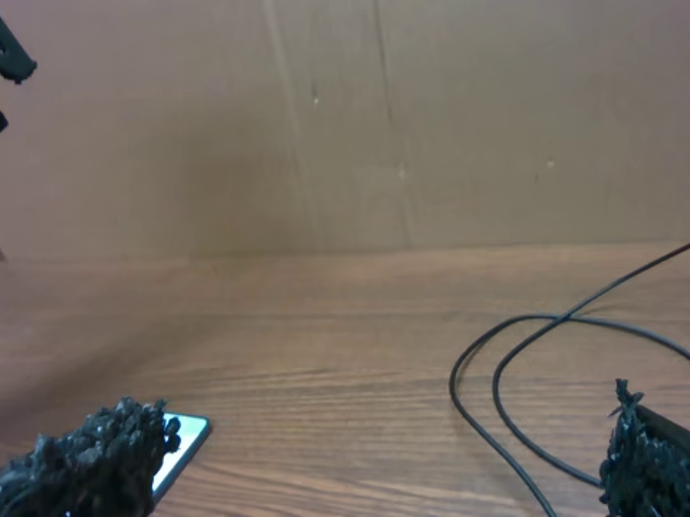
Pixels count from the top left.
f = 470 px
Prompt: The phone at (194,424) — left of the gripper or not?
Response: Yep

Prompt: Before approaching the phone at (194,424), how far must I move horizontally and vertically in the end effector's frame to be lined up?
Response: You'd move 0.178 m left and 0.242 m down.

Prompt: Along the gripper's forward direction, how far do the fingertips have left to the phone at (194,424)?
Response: 0.246 m ahead.

